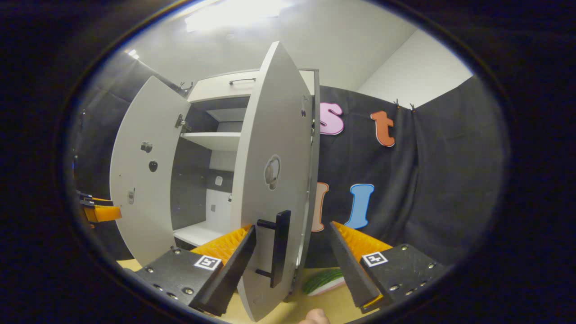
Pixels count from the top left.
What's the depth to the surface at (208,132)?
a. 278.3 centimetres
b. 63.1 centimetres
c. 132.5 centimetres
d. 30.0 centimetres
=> b. 63.1 centimetres
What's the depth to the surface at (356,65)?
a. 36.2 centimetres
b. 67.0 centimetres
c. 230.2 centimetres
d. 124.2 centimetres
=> d. 124.2 centimetres
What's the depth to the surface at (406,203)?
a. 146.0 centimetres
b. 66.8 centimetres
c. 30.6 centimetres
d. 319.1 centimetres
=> b. 66.8 centimetres
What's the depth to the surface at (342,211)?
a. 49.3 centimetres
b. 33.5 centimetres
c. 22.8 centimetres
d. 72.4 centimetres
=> d. 72.4 centimetres
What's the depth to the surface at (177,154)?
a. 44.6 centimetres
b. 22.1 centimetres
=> a. 44.6 centimetres
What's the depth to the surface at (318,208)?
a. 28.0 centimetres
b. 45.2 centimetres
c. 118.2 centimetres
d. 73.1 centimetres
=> d. 73.1 centimetres
